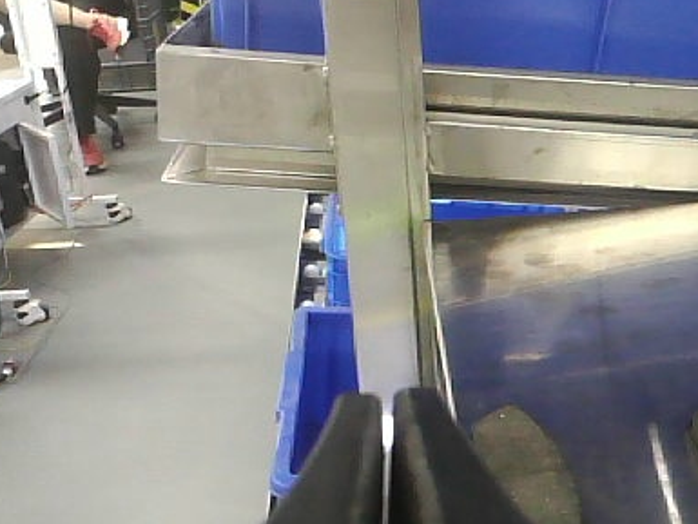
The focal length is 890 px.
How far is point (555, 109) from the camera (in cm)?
66.5
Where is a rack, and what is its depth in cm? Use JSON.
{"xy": [646, 122], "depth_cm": 66.7}
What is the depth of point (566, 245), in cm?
58.4
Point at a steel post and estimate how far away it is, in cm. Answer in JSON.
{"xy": [367, 104], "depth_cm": 61.5}
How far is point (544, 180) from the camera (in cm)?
64.6
